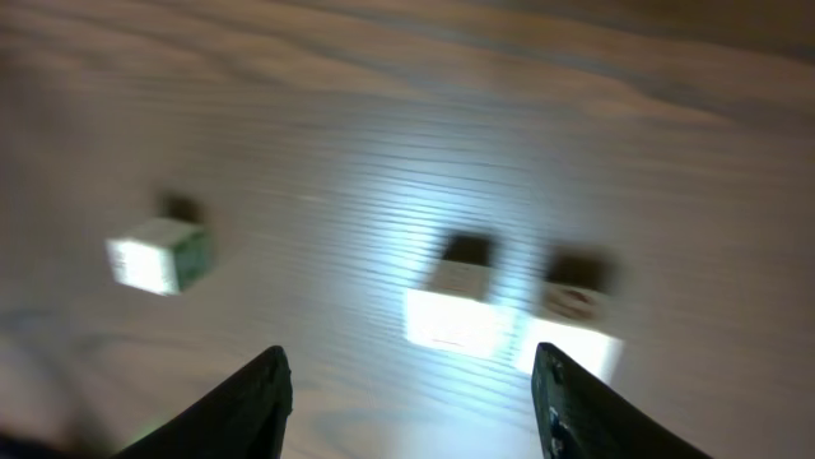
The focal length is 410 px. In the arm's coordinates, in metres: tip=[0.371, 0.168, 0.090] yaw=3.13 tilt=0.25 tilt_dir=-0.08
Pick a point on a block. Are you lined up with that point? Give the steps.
Block: at (159, 254)
Where the gripper would land: (461, 218)
Gap right in the image ≈ -0.150 m
Gap up in the image ≈ -0.027 m
Image right, in the arm's axes = (cos(yaw), sin(yaw)) = (cos(3.13), sin(3.13)) = (-1.000, 0.012)
Image up, in the arm's axes = (-sin(yaw), cos(yaw)) = (-0.012, -1.000)
Move = gap right × image right + gap up × image up = -0.150 × (-1.000, 0.012) + (-0.027) × (-0.012, -1.000) = (0.150, 0.025) m
Target = tip + move = (0.371, 0.168) + (0.150, 0.025) = (0.521, 0.193) m
Length of the move = √(0.150² + 0.025²) = 0.152 m
Lined up (within 0.02 m)? 0.152 ≥ 0.02, so no
